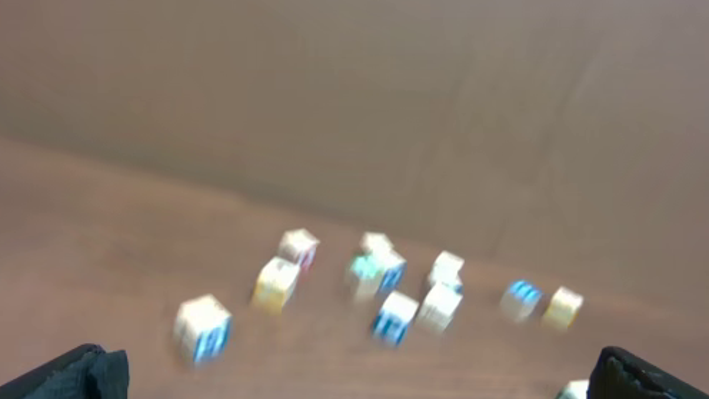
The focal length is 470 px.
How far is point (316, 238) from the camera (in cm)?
59.0
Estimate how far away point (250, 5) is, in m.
0.550
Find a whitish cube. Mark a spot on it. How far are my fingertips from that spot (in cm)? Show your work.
Where the fingertips would meet: pixel (335, 373), depth: about 9.5 cm
Whitish cube: pixel (203, 316), depth: about 35.9 cm
Ahead = object depth - fingertip depth = 35.9 - 9.5 = 26.4 cm
Right of the fingertips: about -10.5 cm
Down from the fingertips: about 5.0 cm
Straight-line distance = sqrt(ahead^2 + right^2 + down^2) = sqrt(26.4^2 + (-10.5)^2 + 5.0^2) = 28.8 cm
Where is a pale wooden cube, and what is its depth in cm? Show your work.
Position in the image: (279, 273)
Opposite edges: (265, 309), (286, 261)
Apparent size = sqrt((286 - 265)^2 + (309 - 261)^2) = 52 px
True size: about 5.0 cm
Distance from the camera = focal length * true size / apparent size = 470 * 5.0 / 52 = 45.2 cm
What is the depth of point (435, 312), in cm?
48.5
